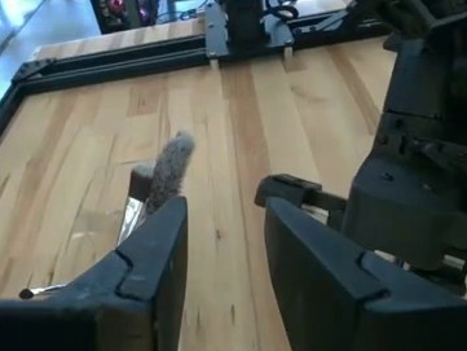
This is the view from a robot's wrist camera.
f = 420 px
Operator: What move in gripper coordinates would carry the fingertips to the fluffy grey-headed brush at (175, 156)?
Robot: Left by 20 mm, then down by 43 mm, then forward by 153 mm
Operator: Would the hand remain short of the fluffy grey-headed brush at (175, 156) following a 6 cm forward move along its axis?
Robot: Yes
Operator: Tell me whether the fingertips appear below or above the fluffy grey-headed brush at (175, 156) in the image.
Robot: Below
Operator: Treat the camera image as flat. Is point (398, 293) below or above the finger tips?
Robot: Below
